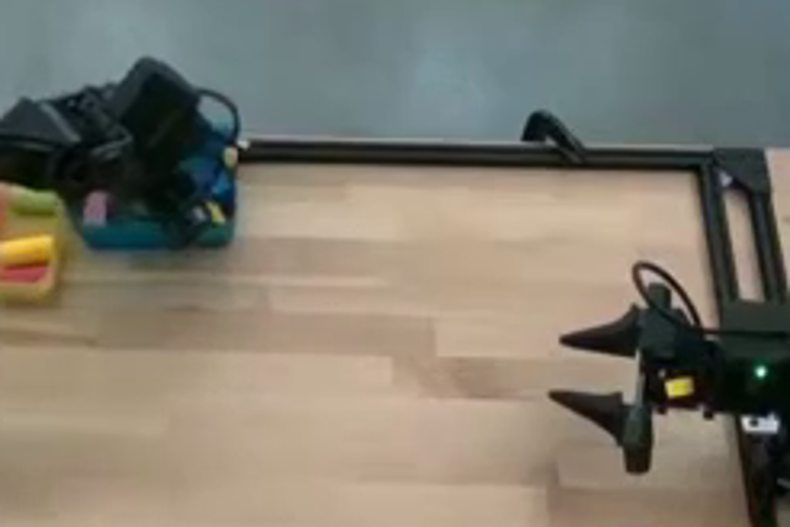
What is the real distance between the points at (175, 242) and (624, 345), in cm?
45.2
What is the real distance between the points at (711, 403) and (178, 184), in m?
0.547
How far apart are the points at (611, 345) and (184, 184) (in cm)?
45.0
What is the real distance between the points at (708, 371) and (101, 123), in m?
0.578
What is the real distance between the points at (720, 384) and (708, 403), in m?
0.022
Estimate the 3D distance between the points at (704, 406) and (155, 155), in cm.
55.8
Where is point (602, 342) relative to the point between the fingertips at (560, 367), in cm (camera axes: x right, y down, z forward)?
4.1, -2.5, 0.1
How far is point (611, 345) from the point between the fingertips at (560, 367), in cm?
5.5
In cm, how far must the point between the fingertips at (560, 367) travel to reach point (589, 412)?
5.6
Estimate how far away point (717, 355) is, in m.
0.913
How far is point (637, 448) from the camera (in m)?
0.888
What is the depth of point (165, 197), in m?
1.029
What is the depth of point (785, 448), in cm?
93.6
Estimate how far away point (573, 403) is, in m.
0.959
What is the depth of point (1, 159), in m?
0.806
